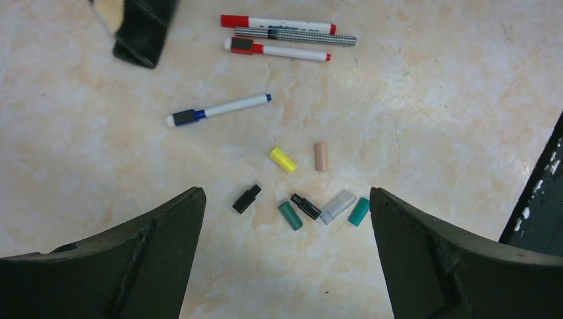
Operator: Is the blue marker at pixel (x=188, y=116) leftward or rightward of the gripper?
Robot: left
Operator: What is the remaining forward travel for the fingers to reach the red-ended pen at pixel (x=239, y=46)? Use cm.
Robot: 20.0
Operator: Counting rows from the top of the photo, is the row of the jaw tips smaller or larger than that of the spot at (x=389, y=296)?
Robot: Smaller.
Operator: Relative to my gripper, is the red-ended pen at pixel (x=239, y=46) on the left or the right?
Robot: left
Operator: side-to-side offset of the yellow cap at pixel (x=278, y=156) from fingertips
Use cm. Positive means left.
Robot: 0.8
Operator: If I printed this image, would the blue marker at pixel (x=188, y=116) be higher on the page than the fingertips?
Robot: Yes.
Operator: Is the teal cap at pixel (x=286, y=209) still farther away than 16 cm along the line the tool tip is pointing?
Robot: No.
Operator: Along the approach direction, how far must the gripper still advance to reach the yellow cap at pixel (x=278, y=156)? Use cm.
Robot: 11.4
